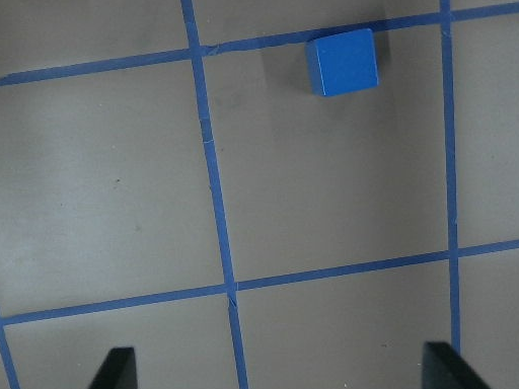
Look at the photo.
- the blue block distance (gripper tips): 12.0 in
